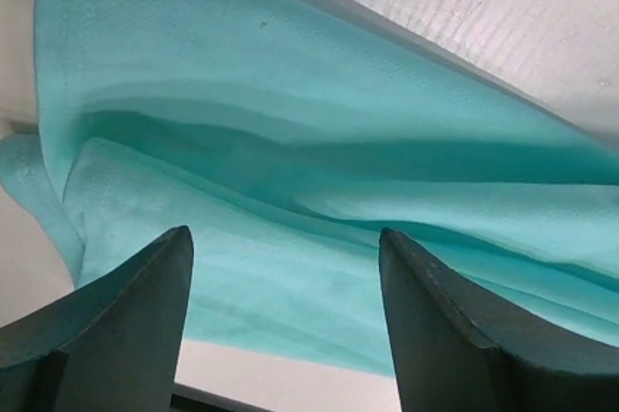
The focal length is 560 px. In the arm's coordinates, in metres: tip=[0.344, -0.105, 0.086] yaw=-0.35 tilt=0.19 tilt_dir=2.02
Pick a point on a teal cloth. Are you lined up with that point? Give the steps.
Teal cloth: pixel (214, 104)
Where the gripper would land: (300, 92)
Gap right in the picture ~ -0.031 m
Gap up in the picture ~ -0.010 m
Picture right, in the arm's axes = (cos(yaw), sin(yaw)) = (cos(-0.35), sin(-0.35)) = (0.939, -0.343)
Picture up, in the arm's axes = (-sin(yaw), cos(yaw)) = (0.343, 0.939)
Move = gap right * picture right + gap up * picture up = -0.031 * (0.939, -0.343) + (-0.010) * (0.343, 0.939) = (-0.033, 0.001) m
Goal = tip + move = (0.344, -0.105) + (-0.033, 0.001) = (0.311, -0.104) m
Distance to move = sqrt((-0.033)**2 + 0.001**2) = 0.033 m
Lined up (within 0.02 m)? 0.033 >= 0.02, so no
